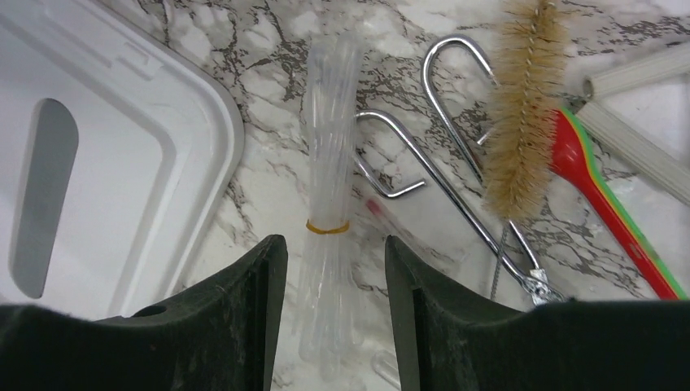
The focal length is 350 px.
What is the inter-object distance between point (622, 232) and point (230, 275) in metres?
0.161

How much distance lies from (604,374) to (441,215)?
15.0cm

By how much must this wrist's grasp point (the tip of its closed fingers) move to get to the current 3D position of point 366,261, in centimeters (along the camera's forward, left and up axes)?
(4.8, -1.6, -1.7)

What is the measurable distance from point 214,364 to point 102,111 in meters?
0.199

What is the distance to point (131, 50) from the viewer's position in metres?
0.192

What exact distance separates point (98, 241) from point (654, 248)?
31.7 cm

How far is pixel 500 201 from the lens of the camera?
0.508 feet

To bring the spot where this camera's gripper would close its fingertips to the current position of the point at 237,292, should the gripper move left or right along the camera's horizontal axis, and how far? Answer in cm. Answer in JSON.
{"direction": "left", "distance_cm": 2.2}

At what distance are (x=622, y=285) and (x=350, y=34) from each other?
172 mm

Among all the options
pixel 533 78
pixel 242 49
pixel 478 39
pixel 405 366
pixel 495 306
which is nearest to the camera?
pixel 495 306

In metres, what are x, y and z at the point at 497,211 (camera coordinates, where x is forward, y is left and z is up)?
(0.158, -0.068, -0.006)

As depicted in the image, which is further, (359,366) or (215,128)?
(359,366)

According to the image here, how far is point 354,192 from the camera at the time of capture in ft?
0.620

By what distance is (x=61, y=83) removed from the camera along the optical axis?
209 millimetres

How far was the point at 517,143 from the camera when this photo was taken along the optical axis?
0.464ft

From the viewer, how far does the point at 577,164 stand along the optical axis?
5.75 inches

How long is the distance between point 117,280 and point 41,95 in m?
0.128

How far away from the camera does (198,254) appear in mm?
234

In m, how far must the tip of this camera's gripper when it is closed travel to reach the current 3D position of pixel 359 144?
0.057

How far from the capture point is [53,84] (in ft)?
0.694

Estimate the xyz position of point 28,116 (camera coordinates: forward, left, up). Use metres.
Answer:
(0.224, 0.205, 0.052)

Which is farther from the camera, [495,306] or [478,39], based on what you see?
[478,39]

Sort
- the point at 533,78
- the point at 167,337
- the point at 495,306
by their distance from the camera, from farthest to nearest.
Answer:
the point at 533,78
the point at 495,306
the point at 167,337

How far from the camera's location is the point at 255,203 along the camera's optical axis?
0.209 meters

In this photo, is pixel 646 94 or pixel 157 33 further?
pixel 157 33

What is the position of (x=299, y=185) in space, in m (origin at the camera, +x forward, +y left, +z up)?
(0.198, 0.027, 0.007)

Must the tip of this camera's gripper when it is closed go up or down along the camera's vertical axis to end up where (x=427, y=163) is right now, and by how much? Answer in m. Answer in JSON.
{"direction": "up", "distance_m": 0.035}
